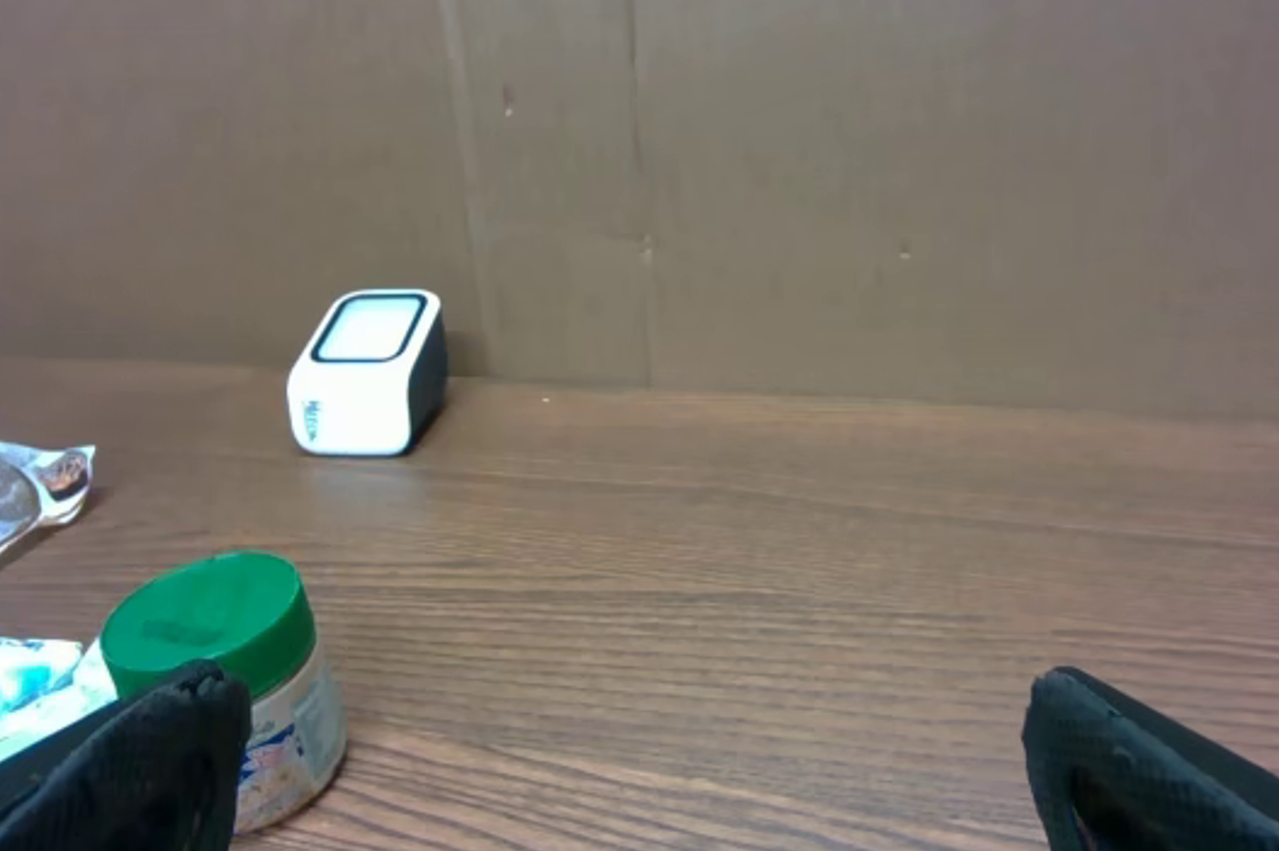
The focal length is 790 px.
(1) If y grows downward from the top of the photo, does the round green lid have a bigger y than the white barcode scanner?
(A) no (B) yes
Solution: B
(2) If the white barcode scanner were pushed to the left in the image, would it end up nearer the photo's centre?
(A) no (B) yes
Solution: A
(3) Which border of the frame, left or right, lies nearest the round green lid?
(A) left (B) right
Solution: A
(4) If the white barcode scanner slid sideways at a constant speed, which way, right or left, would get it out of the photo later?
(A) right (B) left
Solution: A
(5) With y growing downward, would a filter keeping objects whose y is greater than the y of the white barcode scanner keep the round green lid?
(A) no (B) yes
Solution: B
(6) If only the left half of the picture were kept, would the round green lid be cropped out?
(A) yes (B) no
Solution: B
